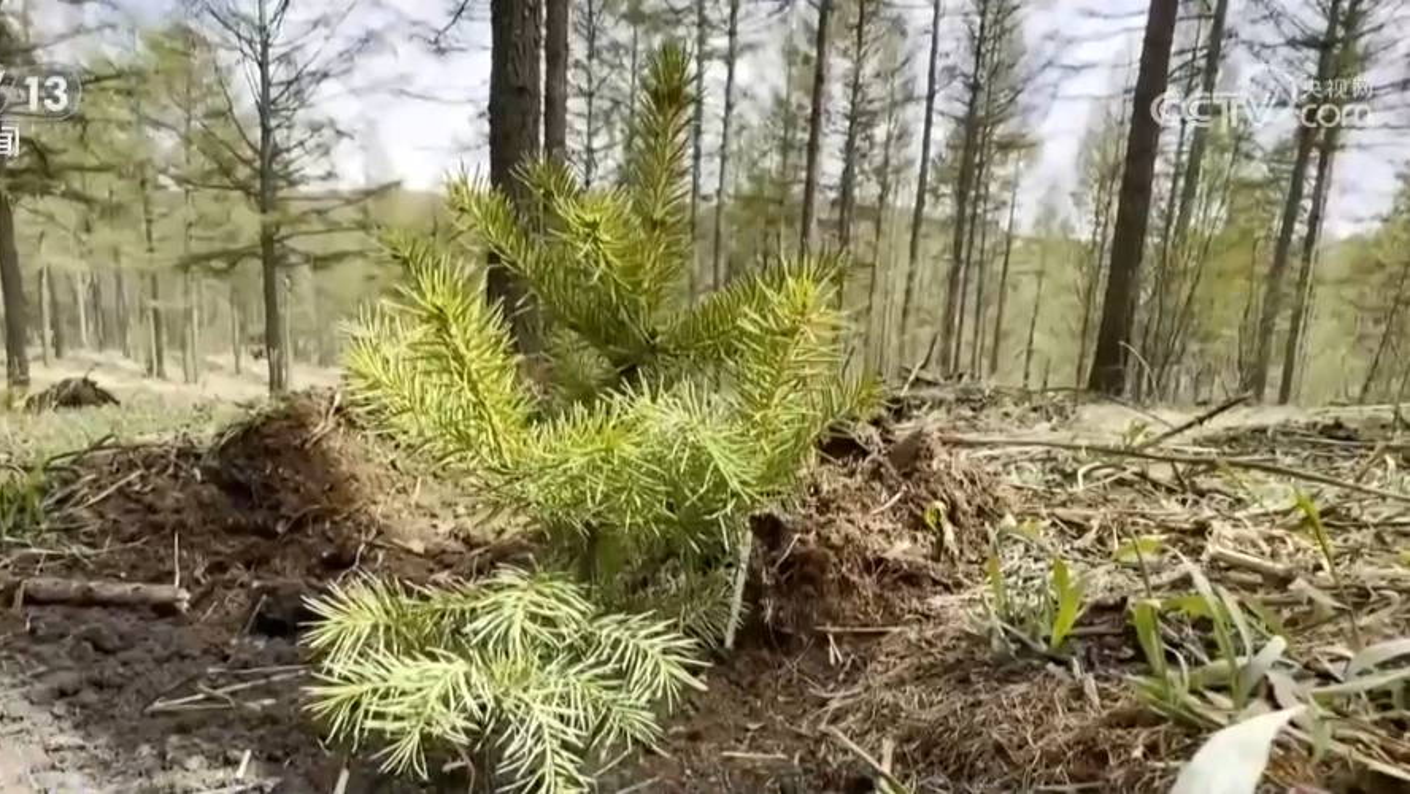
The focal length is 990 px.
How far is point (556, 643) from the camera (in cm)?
73.7
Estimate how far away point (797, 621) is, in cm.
85.5
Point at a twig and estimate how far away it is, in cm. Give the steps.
Location: (1193, 421)
Endpoints: (1136, 450), (1250, 396)
Apparent span = √((1250 − 1136)² + (450 − 396)²) = 126 px
True span ≈ 14.0 cm
Distance = focal length × true span / apparent span = 990 × 14.0 / 126 = 110.0 cm
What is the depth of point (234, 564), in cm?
96.5
